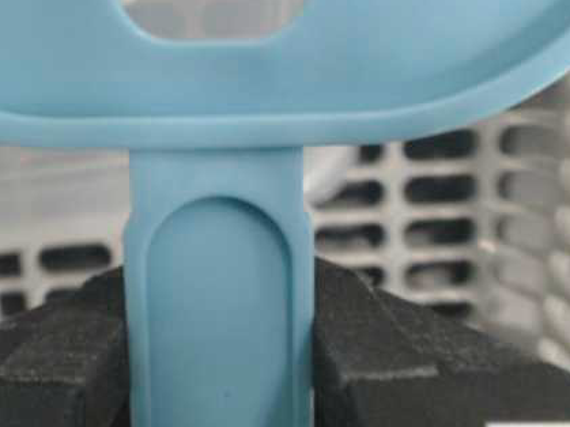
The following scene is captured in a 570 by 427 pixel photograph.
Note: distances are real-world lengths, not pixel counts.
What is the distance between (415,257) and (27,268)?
0.12 m

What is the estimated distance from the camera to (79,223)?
0.18 metres

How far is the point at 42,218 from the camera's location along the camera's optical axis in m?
0.18

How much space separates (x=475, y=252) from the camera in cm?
26.9

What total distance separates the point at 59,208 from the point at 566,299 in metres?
0.15

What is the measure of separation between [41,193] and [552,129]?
0.474 feet

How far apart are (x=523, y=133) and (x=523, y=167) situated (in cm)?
1.0

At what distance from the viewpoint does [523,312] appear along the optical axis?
26.9cm

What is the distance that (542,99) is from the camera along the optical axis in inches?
9.86

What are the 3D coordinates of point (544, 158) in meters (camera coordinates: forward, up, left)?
(0.254, 0.016, -0.075)

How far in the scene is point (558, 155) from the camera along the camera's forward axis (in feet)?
0.81

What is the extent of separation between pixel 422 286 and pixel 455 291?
0.033 feet

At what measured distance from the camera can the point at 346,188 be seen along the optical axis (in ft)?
0.88

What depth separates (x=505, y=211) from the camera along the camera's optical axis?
0.27 metres

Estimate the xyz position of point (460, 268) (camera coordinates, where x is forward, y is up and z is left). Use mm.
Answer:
(276, -17, -55)

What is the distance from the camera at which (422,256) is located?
0.882 ft

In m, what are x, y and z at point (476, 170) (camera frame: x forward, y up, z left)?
(0.261, 0.013, -0.057)
